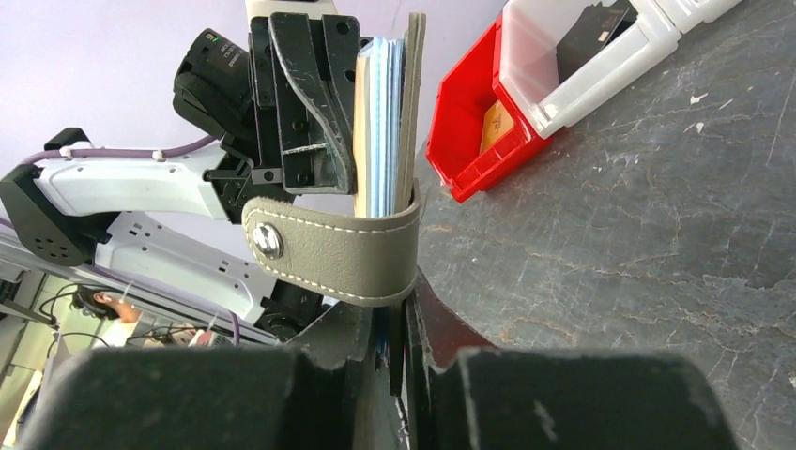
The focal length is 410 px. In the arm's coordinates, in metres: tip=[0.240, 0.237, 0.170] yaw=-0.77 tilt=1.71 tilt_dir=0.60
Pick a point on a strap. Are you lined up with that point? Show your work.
Strap: pixel (346, 257)
Going straight down, the gripper lands at: (661, 405)
Offset right in the image: about 0.030 m (measured in the arm's xy plane; from this camera angle, the point appears left of the landing spot)
Offset up in the image: about -0.041 m (measured in the arm's xy plane; from this camera angle, the point appears above the landing spot)
Image right, in the arm's axes = (cos(yaw), sin(yaw)) = (cos(-0.77), sin(-0.77)) = (0.718, -0.696)
Image up, in the arm's axes = (-sin(yaw), cos(yaw)) = (0.696, 0.718)
Move = offset right * image right + offset up * image up = 0.030 * (0.718, -0.696) + (-0.041) * (0.696, 0.718) = (-0.007, -0.050) m
Target = tip + move = (0.240, 0.237) + (-0.007, -0.050) = (0.233, 0.187) m
Distance to move = sqrt((-0.007)^2 + (-0.050)^2) = 0.050 m
Lined up (within 0.02 m)? 0.050 >= 0.02, so no
